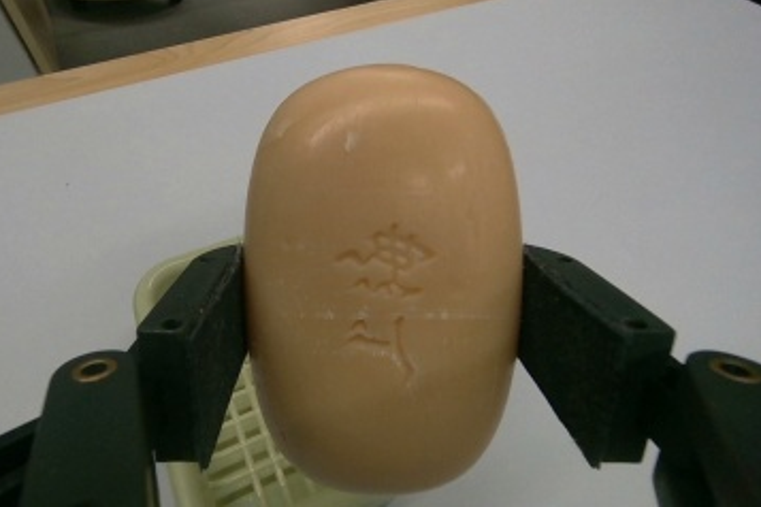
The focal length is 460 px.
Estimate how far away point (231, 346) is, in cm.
8.5
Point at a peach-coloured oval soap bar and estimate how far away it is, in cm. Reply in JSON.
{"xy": [384, 235], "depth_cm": 8.1}
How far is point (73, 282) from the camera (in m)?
0.237
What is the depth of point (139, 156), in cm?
29.3
